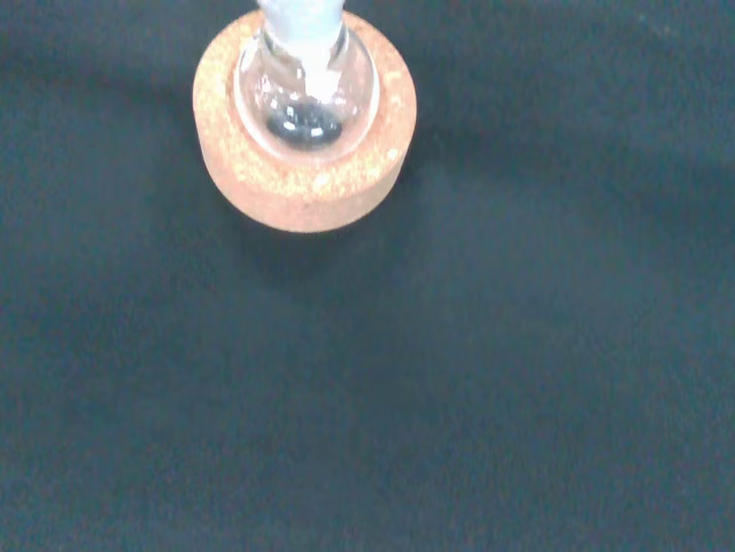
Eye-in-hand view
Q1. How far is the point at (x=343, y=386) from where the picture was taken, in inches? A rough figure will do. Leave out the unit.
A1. 10

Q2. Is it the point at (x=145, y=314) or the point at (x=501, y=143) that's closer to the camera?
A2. point at (x=145, y=314)

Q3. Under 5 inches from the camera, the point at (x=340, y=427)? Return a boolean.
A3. false

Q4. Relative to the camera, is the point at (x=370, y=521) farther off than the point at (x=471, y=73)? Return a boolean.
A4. false

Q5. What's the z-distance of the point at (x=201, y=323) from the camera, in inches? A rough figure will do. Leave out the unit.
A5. 10

